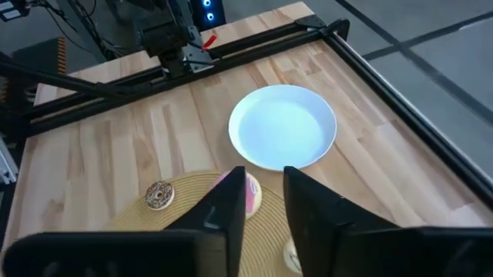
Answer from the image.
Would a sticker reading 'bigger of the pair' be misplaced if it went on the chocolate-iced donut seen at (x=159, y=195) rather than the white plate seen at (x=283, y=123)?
yes
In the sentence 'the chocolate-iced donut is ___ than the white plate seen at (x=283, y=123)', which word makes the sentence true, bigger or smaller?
smaller
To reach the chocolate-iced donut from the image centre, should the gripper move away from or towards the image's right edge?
away from
